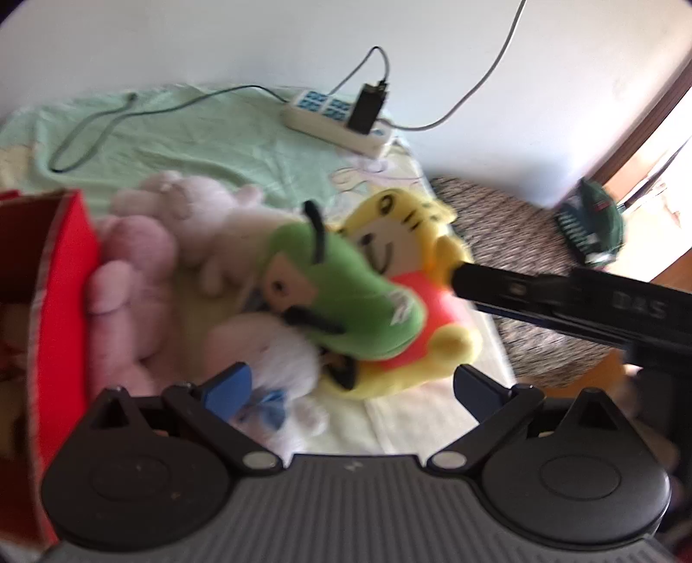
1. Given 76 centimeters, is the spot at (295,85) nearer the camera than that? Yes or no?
Yes
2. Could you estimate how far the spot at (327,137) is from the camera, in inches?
17.3 inches, roughly.
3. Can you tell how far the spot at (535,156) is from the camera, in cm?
81.1 centimeters from the camera.
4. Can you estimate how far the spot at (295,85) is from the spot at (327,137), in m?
~0.175 meters
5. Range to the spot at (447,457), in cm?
The depth is 6.1 centimeters.
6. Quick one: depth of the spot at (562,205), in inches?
It's 35.0 inches away.
